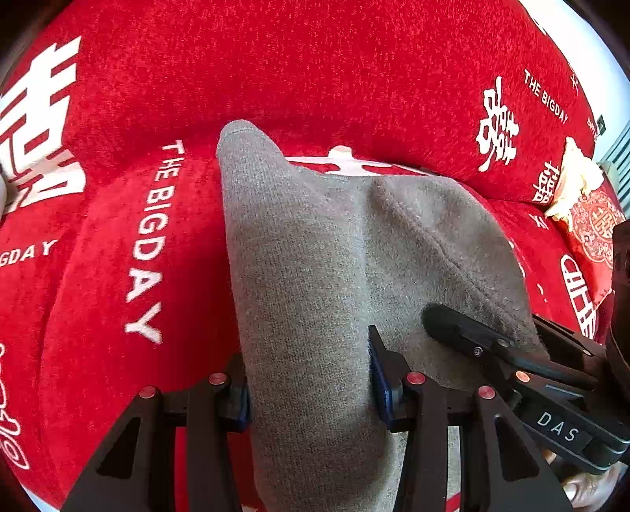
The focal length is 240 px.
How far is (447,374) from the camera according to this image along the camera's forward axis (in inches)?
4.28

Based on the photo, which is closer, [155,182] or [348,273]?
[348,273]

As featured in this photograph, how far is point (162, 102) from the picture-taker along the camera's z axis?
196mm

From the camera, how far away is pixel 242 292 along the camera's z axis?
9.4 cm

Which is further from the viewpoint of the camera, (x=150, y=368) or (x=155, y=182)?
(x=155, y=182)

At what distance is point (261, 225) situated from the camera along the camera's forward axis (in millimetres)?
102

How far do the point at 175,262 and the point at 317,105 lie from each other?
0.800ft

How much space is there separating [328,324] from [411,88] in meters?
0.338

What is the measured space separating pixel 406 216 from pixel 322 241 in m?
0.079

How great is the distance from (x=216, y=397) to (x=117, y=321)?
153 mm

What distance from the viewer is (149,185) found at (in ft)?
0.797

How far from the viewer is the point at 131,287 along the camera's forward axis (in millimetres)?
165

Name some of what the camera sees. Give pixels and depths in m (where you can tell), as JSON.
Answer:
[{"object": "sofa cover", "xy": [315, 71], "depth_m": 0.219}, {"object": "cushion", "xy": [590, 229]}, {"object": "knitted garment", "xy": [315, 256], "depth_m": 0.099}]

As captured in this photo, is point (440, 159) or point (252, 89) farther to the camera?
point (440, 159)

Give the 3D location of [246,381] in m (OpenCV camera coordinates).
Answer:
(-0.025, 0.040, 0.078)

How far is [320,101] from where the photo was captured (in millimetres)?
250

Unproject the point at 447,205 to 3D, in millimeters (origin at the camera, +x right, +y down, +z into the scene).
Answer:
(95, -46, 155)

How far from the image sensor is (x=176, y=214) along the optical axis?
0.726 ft
